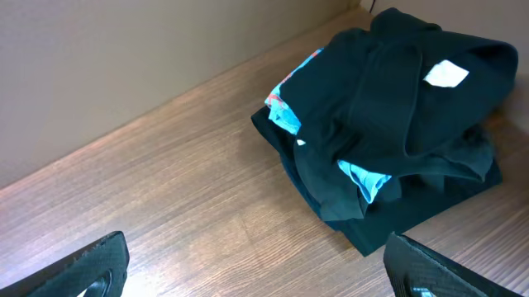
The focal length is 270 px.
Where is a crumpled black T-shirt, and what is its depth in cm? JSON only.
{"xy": [397, 91], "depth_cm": 27.3}
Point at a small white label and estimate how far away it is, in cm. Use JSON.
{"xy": [446, 75], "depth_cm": 26.5}
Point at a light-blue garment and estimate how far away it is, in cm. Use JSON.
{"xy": [285, 116], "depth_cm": 40.6}
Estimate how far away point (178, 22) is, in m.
0.433
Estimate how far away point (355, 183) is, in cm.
33.1
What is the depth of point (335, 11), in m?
0.611
